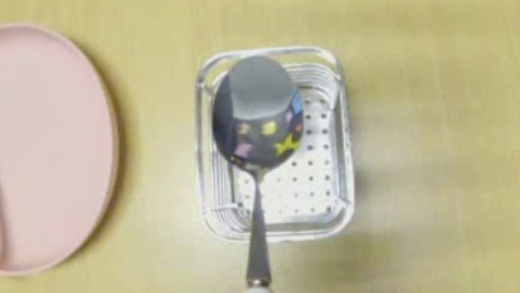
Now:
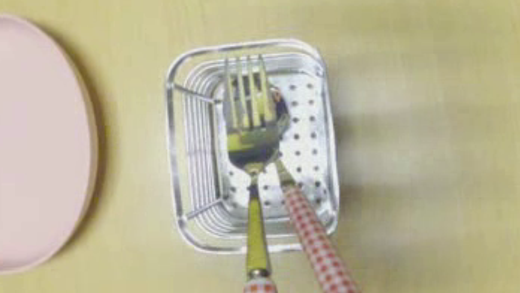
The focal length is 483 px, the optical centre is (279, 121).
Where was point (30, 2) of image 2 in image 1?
[57, 16]
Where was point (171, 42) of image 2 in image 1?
[192, 60]
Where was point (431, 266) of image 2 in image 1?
[434, 277]
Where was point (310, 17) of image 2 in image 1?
[325, 42]
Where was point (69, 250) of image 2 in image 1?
[80, 255]
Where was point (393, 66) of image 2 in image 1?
[401, 88]
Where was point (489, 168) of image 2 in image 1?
[490, 184]
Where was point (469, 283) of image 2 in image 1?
out of view
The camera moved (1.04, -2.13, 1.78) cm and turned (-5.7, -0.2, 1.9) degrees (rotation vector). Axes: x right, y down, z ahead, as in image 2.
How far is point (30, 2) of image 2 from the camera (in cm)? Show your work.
Same point in image 1: (57, 16)
Lens distortion: too large to triangulate
Estimated depth ~ 33.8 cm
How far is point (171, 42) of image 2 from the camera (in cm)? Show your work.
Same point in image 1: (192, 60)
Lens distortion: too large to triangulate
Estimated depth ~ 32.5 cm
